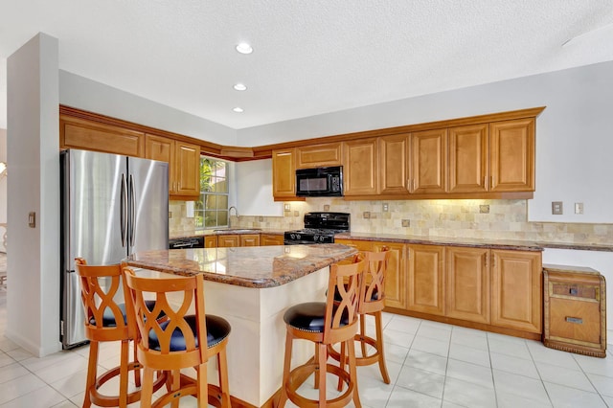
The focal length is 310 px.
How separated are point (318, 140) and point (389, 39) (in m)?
1.90

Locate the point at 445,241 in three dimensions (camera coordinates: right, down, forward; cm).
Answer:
(148, 40, 326)

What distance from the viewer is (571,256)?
2992 millimetres

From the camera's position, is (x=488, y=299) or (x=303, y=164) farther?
(x=303, y=164)

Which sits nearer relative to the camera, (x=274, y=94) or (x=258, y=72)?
(x=258, y=72)

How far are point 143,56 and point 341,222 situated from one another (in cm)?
309

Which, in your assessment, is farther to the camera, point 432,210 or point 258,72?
point 432,210

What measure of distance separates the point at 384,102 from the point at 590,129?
2179 mm

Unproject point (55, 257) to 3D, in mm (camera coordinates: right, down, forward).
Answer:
(-2203, 466, 2678)

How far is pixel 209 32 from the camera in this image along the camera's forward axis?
98.7 inches

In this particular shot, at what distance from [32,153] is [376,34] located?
124 inches

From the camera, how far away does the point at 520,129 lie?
3148mm

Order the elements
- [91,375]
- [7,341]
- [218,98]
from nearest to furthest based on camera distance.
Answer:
1. [91,375]
2. [7,341]
3. [218,98]

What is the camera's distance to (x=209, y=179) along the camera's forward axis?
17.4ft

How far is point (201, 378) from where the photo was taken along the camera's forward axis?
138cm

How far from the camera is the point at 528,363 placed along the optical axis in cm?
250

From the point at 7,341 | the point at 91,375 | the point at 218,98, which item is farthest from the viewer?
the point at 218,98

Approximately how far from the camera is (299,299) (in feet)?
6.98

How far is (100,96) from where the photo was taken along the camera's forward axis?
11.6 ft

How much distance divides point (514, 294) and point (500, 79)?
231 centimetres

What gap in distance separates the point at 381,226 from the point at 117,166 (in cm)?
319

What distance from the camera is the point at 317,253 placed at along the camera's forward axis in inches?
88.6

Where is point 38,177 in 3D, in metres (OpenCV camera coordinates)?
(-2.30, -0.23, 2.63)
